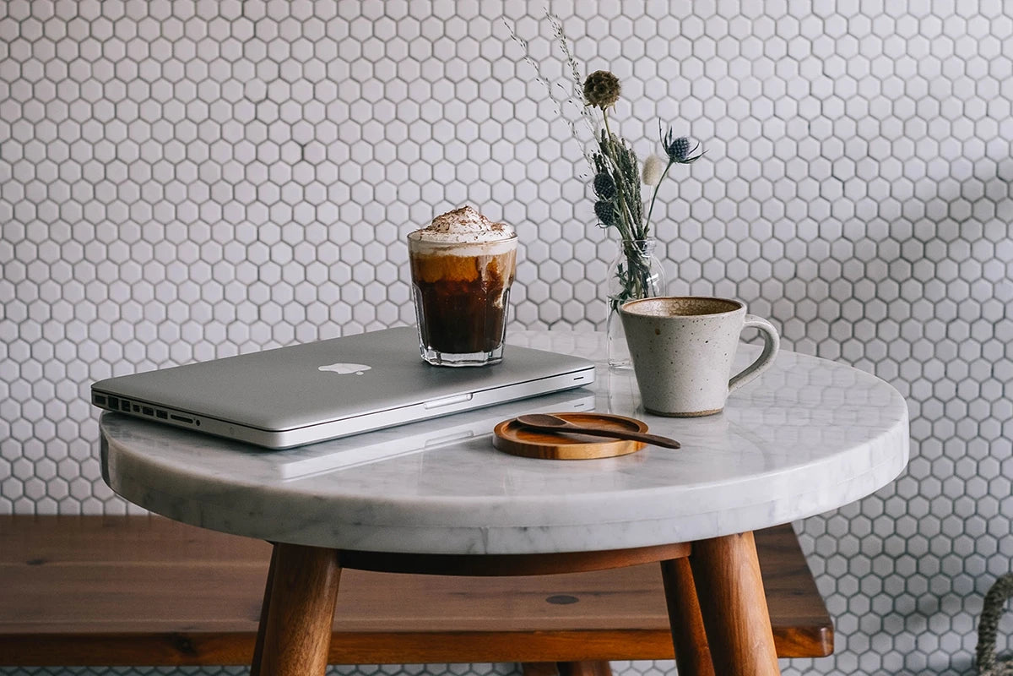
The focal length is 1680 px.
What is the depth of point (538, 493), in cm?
107.3
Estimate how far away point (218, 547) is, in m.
1.939
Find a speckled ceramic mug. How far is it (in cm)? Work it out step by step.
Position in the image: (690, 351)
Opposite edges: (631, 352), (777, 349)
Size in the image = sqrt((777 - 631)^2 + (352 - 349)^2) = 146 px
Actual size: about 10.8 cm
Distance from the camera = focal length * actual size / size in the image = 1680 * 10.8 / 146 = 124.3 cm
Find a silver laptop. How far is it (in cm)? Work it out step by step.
Position in the image: (330, 387)
Opposite edges: (95, 403), (593, 371)
Size in the image = sqrt((593 - 95)^2 + (403 - 371)^2) = 499 px
Actual size: about 37.6 cm
Distance from the camera = focal length * actual size / size in the image = 1680 * 37.6 / 499 = 126.6 cm
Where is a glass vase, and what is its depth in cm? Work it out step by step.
Position in the image: (627, 287)
Opposite edges: (611, 367), (643, 239)
Size in the image = sqrt((643 - 611)^2 + (367 - 239)^2) = 132 px
Actual size: about 11.3 cm
Distance from the camera = focal length * actual size / size in the image = 1680 * 11.3 / 132 = 143.8 cm
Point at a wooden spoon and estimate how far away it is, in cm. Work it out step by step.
Position in the image: (592, 430)
Opposite edges: (517, 417), (679, 446)
Size in the image = sqrt((679 - 517)^2 + (446 - 417)^2) = 165 px
Actual size: about 11.6 cm
Distance from the camera = focal length * actual size / size in the image = 1680 * 11.6 / 165 = 118.1 cm
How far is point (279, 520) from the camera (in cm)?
108.1
